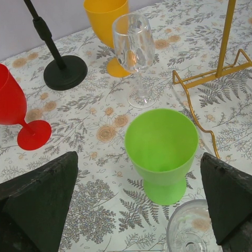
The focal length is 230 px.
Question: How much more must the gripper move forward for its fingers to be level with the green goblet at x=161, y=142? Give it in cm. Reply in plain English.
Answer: In the gripper's forward direction, the gap from the tips to the green goblet at x=161, y=142 measures 10.6 cm.

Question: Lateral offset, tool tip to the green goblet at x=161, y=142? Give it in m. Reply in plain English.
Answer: Centering the tool tip on the green goblet at x=161, y=142 calls for a sideways translation of 0.031 m to the right.

